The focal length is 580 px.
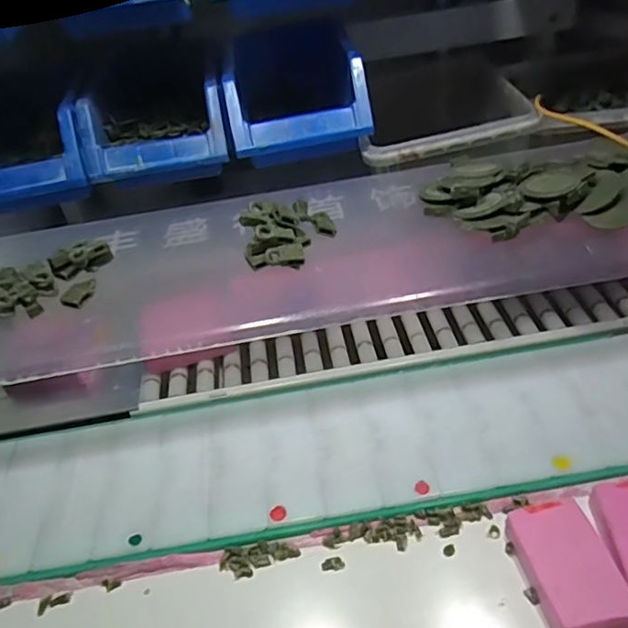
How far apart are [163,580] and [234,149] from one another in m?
0.342

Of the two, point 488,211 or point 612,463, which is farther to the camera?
point 488,211

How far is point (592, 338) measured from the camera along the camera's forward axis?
0.467m

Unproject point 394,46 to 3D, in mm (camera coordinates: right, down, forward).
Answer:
(92, -306, 665)

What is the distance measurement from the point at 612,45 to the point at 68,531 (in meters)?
0.698

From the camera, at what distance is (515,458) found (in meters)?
0.387

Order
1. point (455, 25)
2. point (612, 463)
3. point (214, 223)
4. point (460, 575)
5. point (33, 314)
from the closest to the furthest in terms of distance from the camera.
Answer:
point (460, 575)
point (612, 463)
point (33, 314)
point (214, 223)
point (455, 25)

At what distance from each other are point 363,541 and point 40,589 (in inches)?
8.10

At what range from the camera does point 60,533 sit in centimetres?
38.9

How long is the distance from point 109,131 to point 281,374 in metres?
0.278

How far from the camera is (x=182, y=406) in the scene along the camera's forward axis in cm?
46.5

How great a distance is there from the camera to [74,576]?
0.370 meters

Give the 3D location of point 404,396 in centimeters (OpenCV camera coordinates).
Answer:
(6.9, 6.3, 43.9)

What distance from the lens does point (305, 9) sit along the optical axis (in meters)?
0.567

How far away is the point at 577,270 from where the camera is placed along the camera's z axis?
1.485 ft

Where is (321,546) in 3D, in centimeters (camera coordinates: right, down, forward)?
(0.5, 14.8, 36.9)

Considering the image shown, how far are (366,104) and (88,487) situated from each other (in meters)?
0.378

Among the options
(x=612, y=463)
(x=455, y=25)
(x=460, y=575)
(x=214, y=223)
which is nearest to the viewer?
(x=460, y=575)

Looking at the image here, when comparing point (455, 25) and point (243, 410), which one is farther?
point (455, 25)

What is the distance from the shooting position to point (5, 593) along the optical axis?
367mm

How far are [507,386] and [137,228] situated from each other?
32.8 centimetres

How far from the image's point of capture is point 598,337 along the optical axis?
1.534ft

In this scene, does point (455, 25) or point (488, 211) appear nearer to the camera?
point (488, 211)
